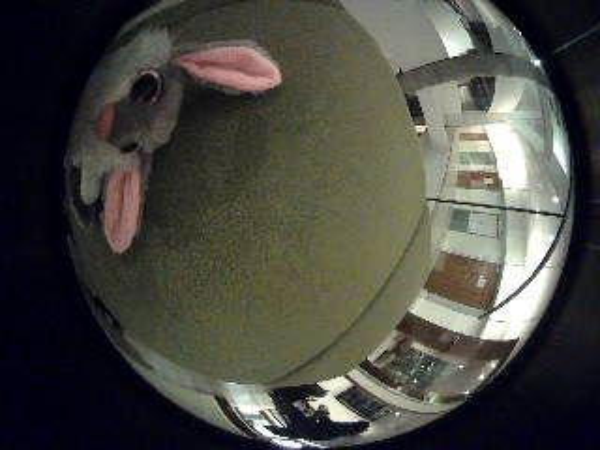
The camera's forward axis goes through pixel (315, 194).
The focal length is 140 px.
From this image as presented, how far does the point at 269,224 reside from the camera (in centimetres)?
11.9

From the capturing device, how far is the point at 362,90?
17.4 centimetres

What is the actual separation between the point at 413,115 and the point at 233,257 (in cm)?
652.4

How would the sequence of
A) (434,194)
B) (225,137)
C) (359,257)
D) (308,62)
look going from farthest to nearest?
(434,194)
(359,257)
(308,62)
(225,137)

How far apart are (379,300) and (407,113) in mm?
448

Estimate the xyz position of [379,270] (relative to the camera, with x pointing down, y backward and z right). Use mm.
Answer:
(155, -234, 122)

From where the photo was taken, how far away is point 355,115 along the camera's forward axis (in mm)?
167

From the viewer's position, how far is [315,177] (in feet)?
0.46

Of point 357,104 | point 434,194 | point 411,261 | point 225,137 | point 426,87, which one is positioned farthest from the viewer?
point 426,87

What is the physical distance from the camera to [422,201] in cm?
33.9

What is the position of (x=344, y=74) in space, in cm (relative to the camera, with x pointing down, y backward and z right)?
(-15.9, -15.3, 3.7)

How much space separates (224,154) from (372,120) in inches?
7.67

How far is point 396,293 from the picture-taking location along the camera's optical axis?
1.042 ft

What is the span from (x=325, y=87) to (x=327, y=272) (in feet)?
0.73

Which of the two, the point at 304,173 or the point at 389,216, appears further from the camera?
the point at 389,216

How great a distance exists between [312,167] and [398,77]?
5.09m

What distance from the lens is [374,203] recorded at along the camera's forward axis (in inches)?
7.82

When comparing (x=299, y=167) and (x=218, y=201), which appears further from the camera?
(x=299, y=167)

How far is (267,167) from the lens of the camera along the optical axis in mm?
114

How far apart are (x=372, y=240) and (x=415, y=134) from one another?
0.931 ft

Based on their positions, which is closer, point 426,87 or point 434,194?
point 434,194

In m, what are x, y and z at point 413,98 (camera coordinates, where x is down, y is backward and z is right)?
(-3.420, -3.879, 3.576)

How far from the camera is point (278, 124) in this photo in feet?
0.38
